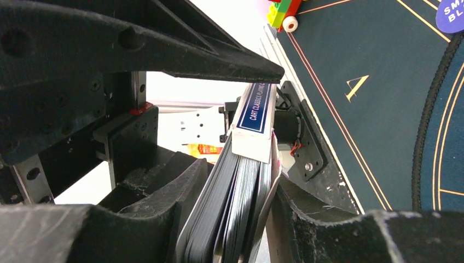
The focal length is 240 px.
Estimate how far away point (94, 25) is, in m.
0.07
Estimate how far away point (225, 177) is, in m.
0.10
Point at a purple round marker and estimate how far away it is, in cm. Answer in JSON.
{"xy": [450, 12], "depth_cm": 21.0}
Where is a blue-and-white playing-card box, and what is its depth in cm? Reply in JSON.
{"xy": [253, 119], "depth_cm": 12.1}
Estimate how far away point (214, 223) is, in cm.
8.6
